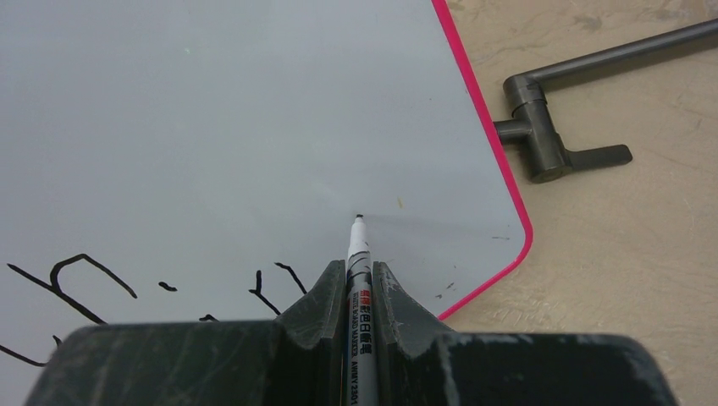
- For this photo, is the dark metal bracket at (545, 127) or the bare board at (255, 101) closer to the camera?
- The bare board.
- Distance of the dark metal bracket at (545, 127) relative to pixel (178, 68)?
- 24.7 centimetres.
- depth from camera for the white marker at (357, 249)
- 15.2 centimetres.
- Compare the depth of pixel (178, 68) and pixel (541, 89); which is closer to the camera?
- Pixel (178, 68).
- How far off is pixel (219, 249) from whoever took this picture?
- 18.5 centimetres.
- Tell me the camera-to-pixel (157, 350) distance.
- 3.3 centimetres.
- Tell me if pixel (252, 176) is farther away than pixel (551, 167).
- No.
